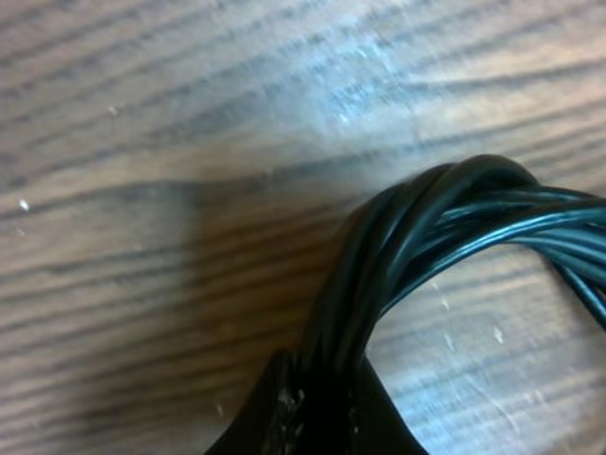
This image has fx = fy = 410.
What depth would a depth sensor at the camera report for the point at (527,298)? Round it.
0.10 metres.
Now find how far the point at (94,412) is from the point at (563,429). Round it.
0.12 metres.
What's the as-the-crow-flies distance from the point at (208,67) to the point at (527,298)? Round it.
0.09 metres.
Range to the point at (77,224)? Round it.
0.10 metres.
